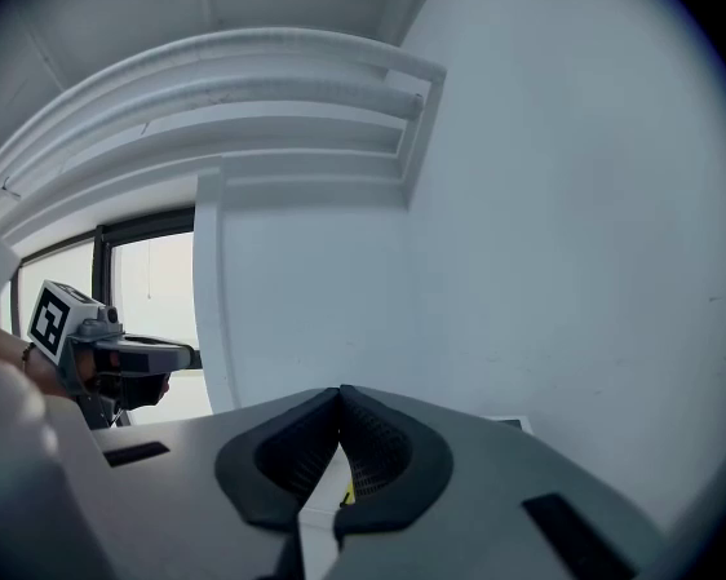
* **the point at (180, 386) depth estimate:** 799 mm
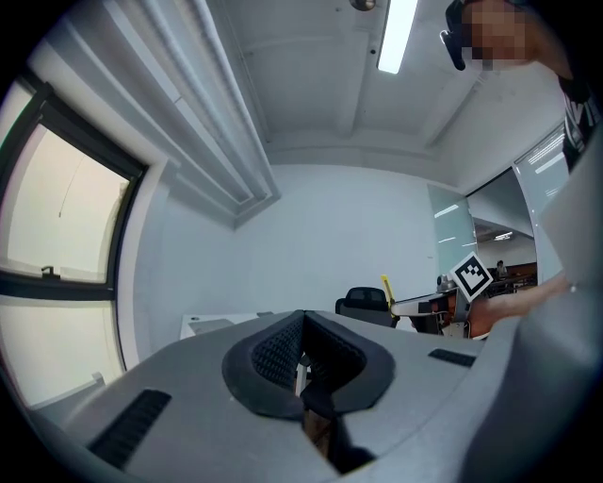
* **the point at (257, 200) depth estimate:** 1633 mm
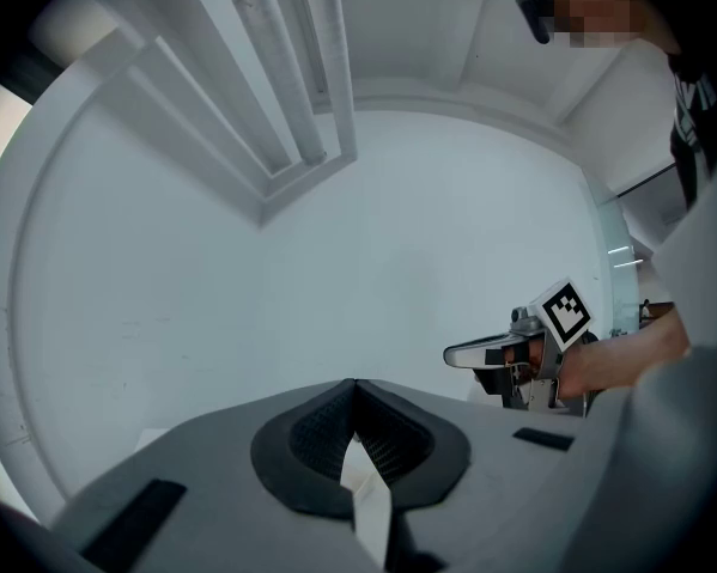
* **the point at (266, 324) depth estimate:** 830 mm
